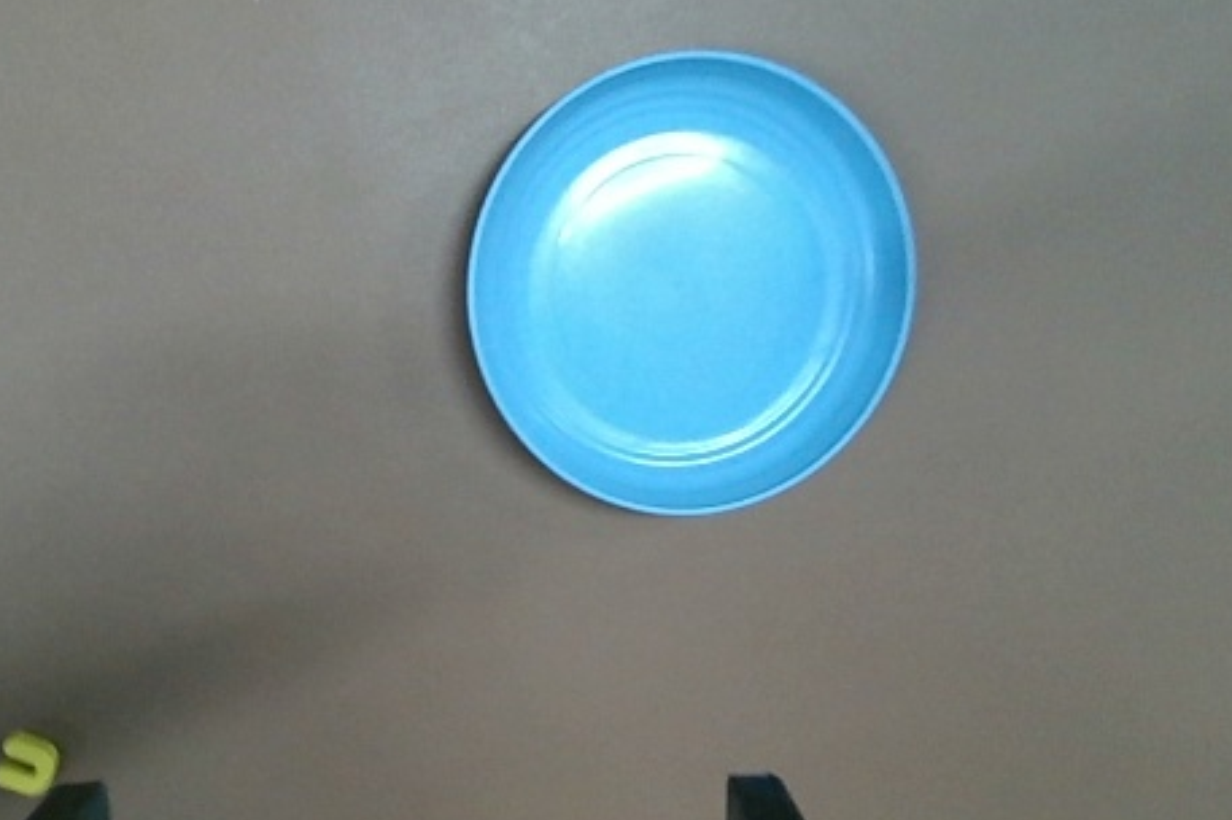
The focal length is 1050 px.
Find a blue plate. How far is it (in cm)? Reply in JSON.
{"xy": [691, 281], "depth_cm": 46.3}
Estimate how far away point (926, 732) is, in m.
0.521
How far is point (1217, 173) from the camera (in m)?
0.487
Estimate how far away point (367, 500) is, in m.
0.467
